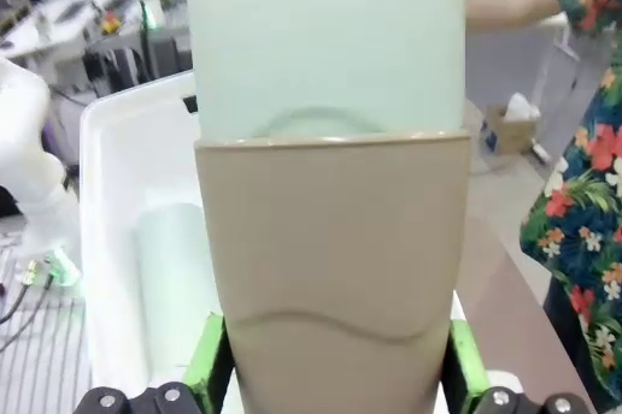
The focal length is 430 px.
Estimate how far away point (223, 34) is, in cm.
8.7
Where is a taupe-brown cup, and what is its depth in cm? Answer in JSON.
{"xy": [336, 232], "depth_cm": 9.0}
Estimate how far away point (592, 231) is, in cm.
53.1
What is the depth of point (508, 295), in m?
0.57
